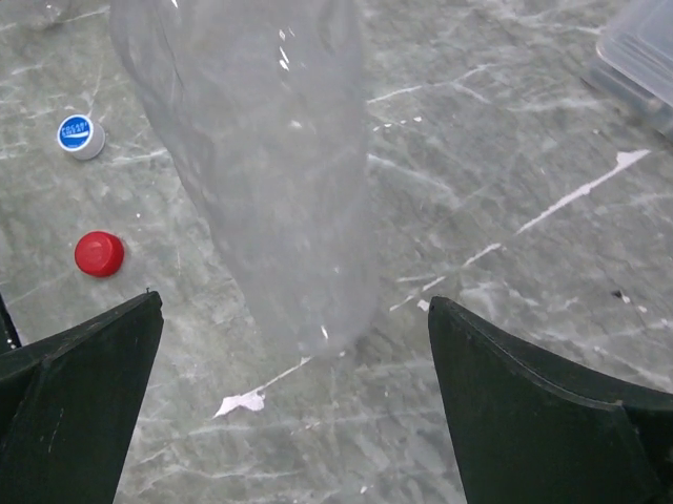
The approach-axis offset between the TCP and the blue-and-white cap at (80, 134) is 19.5 cm.
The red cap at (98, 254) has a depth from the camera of 31.5 cm.
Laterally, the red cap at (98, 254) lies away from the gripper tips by 14.1 cm left.
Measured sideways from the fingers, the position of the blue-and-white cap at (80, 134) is 16.2 cm left.
